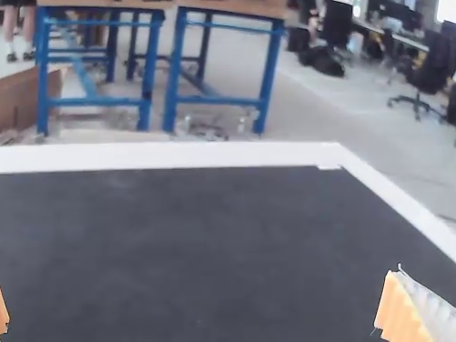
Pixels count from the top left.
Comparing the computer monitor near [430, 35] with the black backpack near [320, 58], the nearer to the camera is the computer monitor.
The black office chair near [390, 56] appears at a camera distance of 6866 millimeters.
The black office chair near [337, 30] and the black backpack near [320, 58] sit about 547 millimeters from each other.
